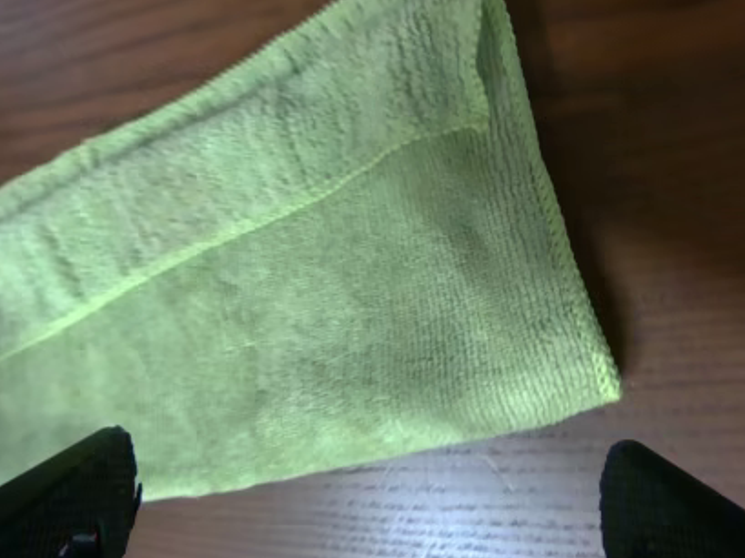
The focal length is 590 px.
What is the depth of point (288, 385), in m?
0.188
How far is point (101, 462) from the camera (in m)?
0.083
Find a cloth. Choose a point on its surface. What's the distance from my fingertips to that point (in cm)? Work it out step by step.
Where the fingertips would meet: pixel (365, 484), depth ~ 9.5 cm
Cloth: pixel (268, 285), depth ~ 19.0 cm
Ahead = object depth - fingertip depth = 19.0 - 9.5 = 9.5 cm
Right of the fingertips ~ -3.1 cm
Down from the fingertips ~ -2.9 cm
Total distance = sqrt(ahead**2 + right**2 + down**2) = sqrt(9.5**2 + (-3.1)**2 + (-2.9)**2) = 10.4 cm
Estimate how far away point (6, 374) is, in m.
0.244
